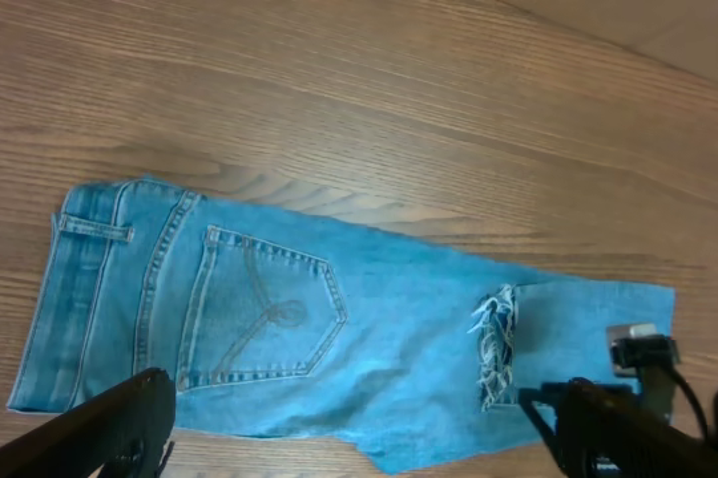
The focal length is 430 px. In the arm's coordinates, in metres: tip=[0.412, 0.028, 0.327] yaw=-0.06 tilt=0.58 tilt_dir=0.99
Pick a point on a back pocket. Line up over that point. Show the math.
Back pocket: at (267, 314)
Going straight down, the gripper lands at: (258, 286)
Offset right in the image ≈ 0.010 m
Offset up in the image ≈ -0.026 m
Image right, in the arm's axes = (cos(yaw), sin(yaw)) = (cos(-0.06), sin(-0.06)) = (0.998, -0.060)
Image up, in the arm's axes = (-sin(yaw), cos(yaw)) = (0.060, 0.998)
Move = offset right * image right + offset up * image up = 0.010 * (0.998, -0.060) + (-0.026) * (0.060, 0.998) = (0.008, -0.027) m
Target = tip + move = (0.412, 0.028) + (0.008, -0.027) = (0.420, 0.001) m
Length of the move = sqrt(0.008^2 + (-0.027)^2) = 0.028 m
Lined up before moving (within 0.02 m)? 0.028 >= 0.02, so no
